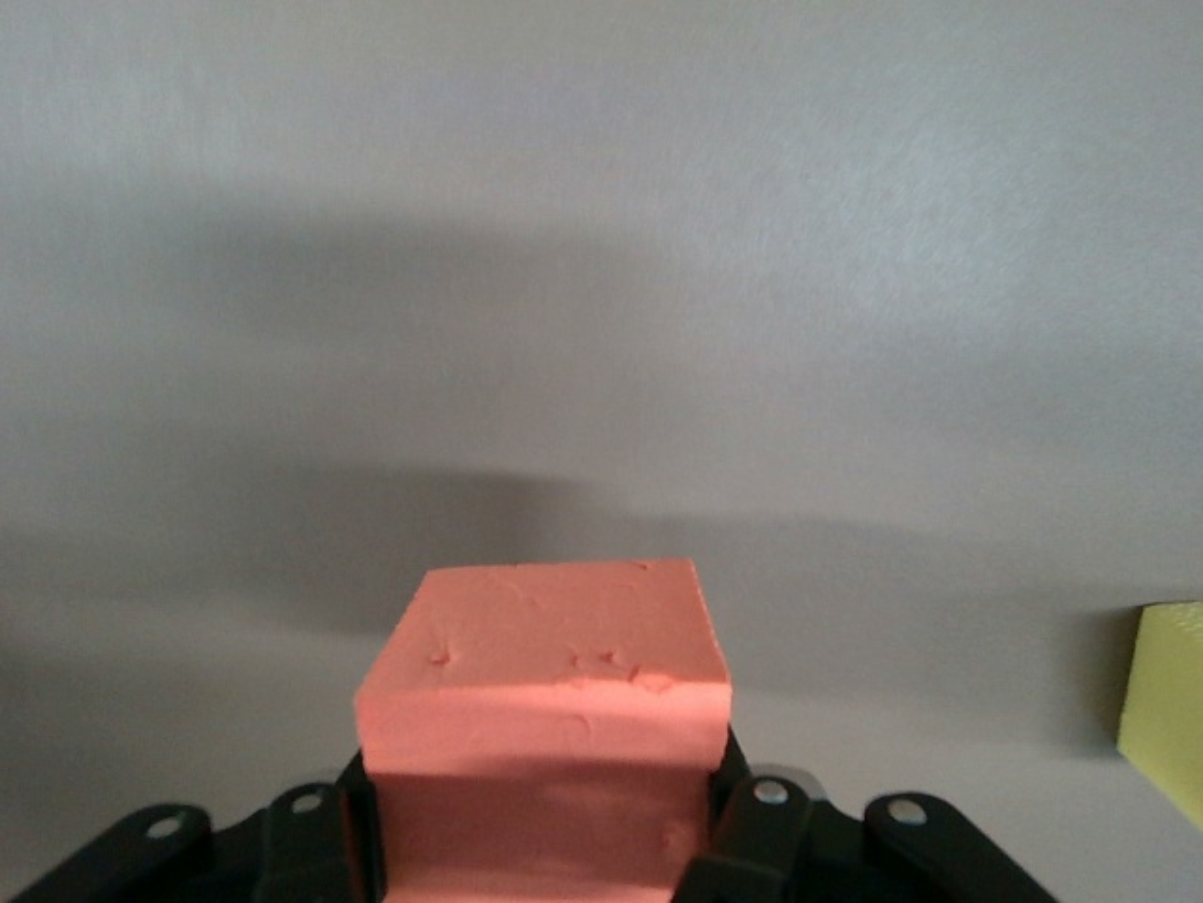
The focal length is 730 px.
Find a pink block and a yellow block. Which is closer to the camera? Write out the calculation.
Pink block: pixel (546, 704), depth ≈ 12.0 cm
Yellow block: pixel (1162, 706), depth ≈ 24.9 cm
Compare the depths: 12.0 < 24.9
Closer: pink block
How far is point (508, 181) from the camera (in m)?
0.220
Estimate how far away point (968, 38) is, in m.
0.207
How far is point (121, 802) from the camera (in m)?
0.286
